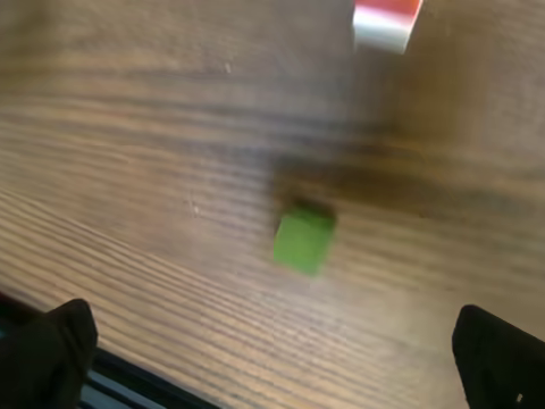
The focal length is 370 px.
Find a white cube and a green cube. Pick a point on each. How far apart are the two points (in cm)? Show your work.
White cube: at (380, 36), depth: about 18.5 cm
Green cube: at (305, 240), depth: about 19.4 cm
Gap across the image: about 10.8 cm
Depth gap = 19.4 - 18.5 = 0.9 cm
Distance = sqrt(gap across the image^2 + depth gap^2) = sqrt(10.8^2 + 0.9^2) = 10.8 cm
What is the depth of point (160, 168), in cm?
22.9
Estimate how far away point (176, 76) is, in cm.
21.7
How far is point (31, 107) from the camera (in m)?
0.246
